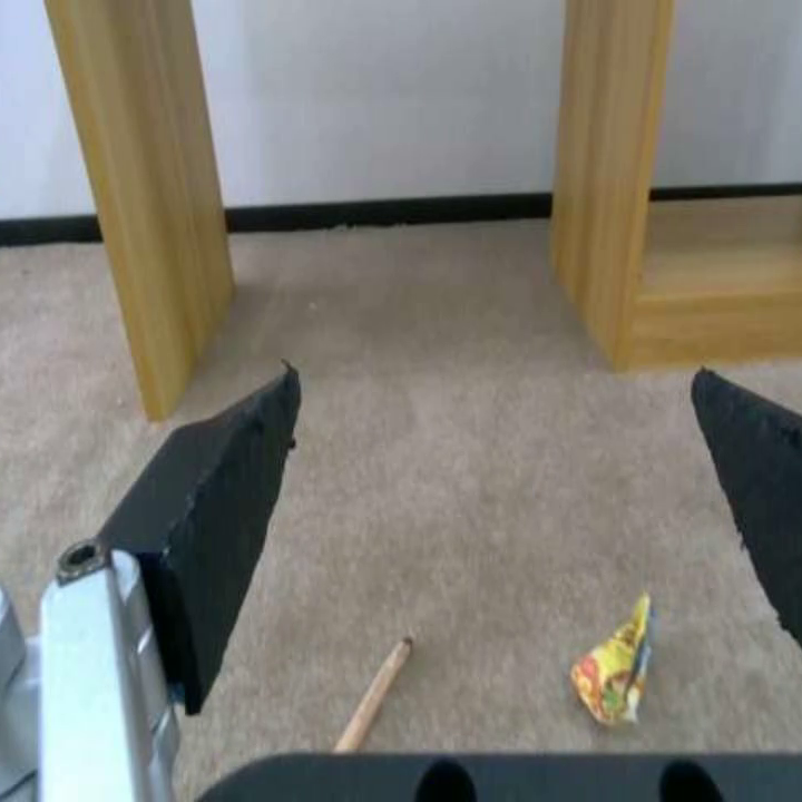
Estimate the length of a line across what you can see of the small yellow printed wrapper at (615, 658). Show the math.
Real size ≈ 5.8 cm
Opposite edges: (582, 657), (648, 660)
Size in pixels = √((648 - 582)² + (660 - 657)²) = 66 px
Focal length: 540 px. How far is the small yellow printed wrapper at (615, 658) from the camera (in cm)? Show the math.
Distance from the camera = focal length × real size / size in pixels = 540 × 5.8 / 66 = 47.5 cm
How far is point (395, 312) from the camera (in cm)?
97.8
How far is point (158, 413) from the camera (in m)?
0.742
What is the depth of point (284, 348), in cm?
88.7
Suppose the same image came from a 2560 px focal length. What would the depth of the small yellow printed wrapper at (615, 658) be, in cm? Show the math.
Distance from the camera = focal length × real size / size in pixels = 2560 × 5.8 / 66 = 225.0 cm
